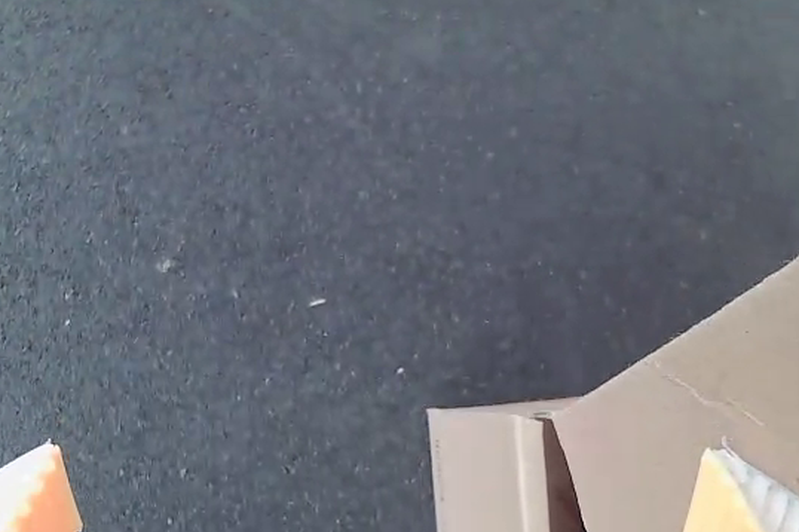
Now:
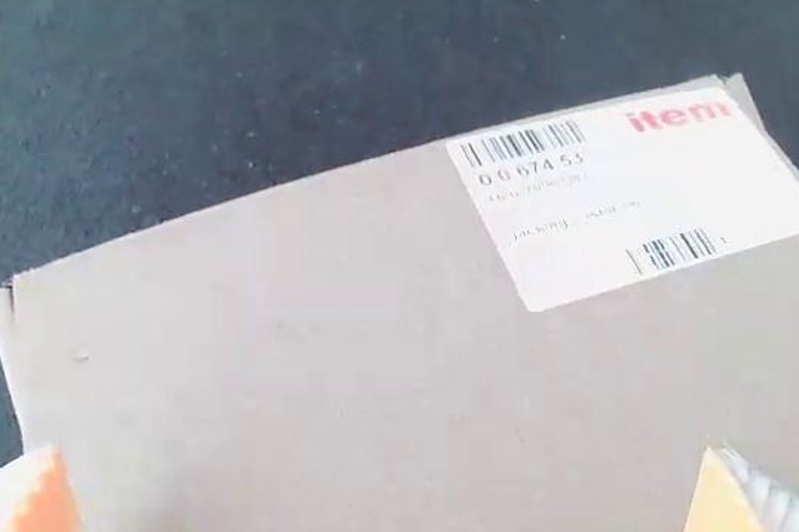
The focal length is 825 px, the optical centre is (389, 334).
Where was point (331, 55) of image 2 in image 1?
[681, 223]
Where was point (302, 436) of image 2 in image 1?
out of view
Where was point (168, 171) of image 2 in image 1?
[535, 282]
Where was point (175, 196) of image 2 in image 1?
[538, 309]
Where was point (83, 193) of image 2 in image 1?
[451, 274]
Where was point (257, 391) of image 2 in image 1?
out of view
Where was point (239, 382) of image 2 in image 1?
out of view
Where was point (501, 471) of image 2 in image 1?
out of view
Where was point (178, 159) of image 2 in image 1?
[546, 274]
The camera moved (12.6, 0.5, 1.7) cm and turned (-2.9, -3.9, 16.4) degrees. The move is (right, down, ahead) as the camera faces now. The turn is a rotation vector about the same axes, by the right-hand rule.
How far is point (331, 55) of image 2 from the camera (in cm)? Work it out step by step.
Same point in image 1: (681, 223)
Lens distortion: too large to triangulate
Depth ≈ 25.4 cm
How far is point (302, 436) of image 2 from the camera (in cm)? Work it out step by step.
Same point in image 1: out of view, so can't triangulate
Depth ≈ 14.0 cm
